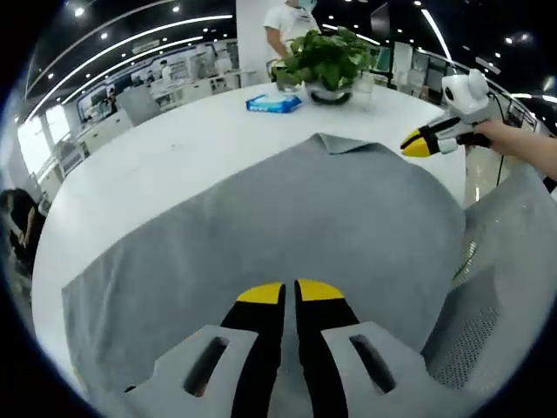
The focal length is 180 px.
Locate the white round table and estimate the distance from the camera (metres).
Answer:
(157, 148), 0.411 metres

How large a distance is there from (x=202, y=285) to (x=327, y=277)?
12.7cm

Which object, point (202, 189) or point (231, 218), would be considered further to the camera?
point (202, 189)

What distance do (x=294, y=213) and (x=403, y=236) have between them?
0.143 metres

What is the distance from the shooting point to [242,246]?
196 mm

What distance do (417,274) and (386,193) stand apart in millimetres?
133

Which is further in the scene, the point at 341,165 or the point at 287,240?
the point at 341,165

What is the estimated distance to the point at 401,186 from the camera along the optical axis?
0.859 ft

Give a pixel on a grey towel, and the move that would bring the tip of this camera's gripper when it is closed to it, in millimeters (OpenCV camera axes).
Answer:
(287,218), offset (5, -33, 100)

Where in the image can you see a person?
(292,17)

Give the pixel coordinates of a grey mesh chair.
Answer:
(509,261)

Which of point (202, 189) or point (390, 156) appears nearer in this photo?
point (202, 189)

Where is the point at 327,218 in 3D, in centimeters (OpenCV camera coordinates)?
(5.2, 1.8, 22.3)

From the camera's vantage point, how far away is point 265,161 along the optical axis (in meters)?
0.318

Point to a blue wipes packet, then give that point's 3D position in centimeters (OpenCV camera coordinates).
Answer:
(272, 104), at (-3.9, -30.7, 51.3)

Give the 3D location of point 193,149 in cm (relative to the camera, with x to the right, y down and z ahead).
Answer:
(-21.1, -12.5, 37.6)

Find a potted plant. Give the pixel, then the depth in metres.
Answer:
[324,62], 0.449 metres

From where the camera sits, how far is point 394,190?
25.7 cm

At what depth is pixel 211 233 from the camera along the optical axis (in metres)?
0.209

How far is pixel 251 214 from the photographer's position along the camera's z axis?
230 millimetres

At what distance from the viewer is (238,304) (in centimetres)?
8.0

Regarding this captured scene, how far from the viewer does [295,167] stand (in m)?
0.302

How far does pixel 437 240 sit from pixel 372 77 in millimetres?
631
